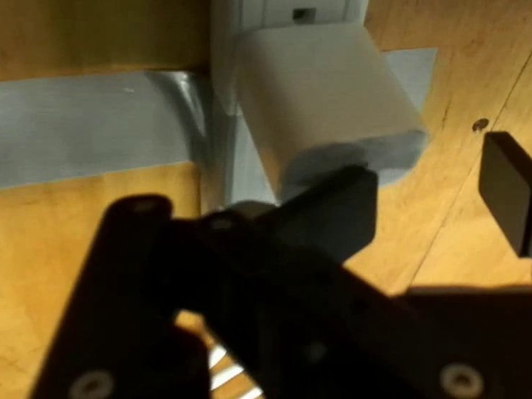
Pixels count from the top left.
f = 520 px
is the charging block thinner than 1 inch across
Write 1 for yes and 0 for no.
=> 0
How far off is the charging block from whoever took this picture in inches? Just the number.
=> 5.4
